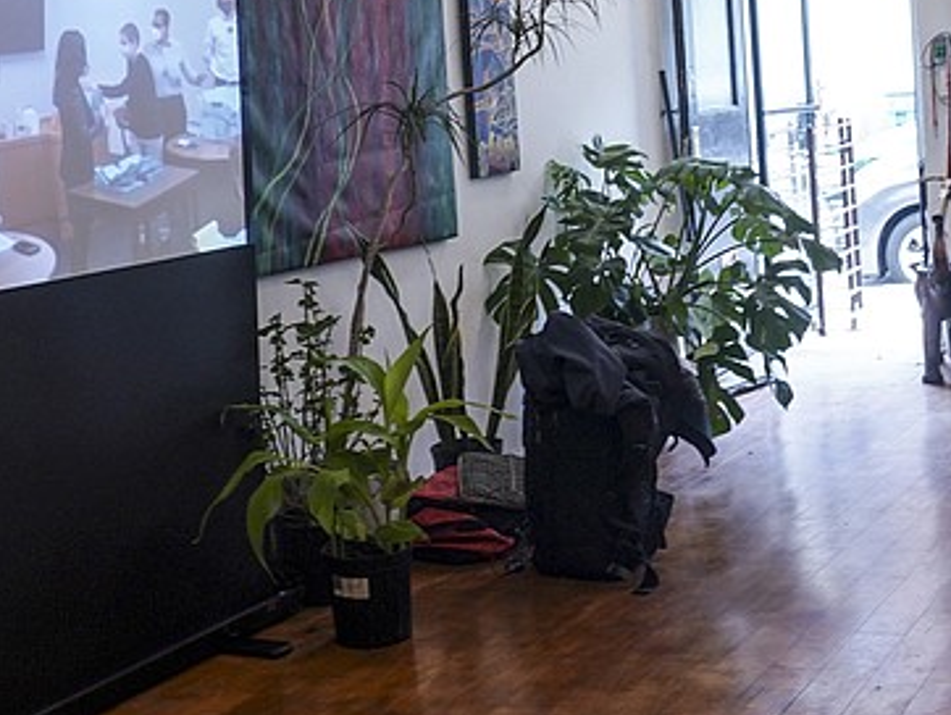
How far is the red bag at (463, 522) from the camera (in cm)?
526.2
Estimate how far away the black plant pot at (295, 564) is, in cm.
481.2
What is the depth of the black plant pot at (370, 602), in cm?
441.4
